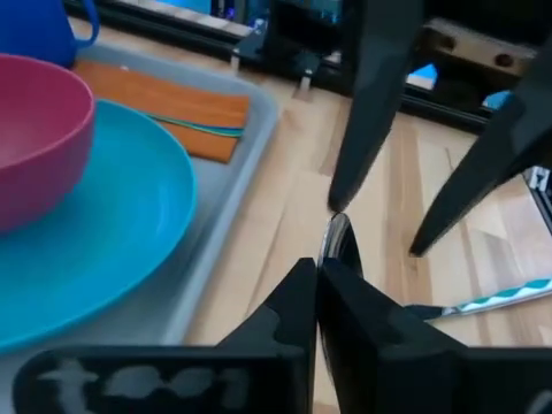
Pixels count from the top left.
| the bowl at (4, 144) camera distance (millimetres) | 277 |
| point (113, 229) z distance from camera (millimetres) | 274 |
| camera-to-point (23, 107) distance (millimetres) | 278 |
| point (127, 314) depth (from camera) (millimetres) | 232 |
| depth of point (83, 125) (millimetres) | 223 |
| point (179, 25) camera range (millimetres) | 600 |
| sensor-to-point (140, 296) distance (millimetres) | 243 |
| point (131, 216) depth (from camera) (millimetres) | 284 |
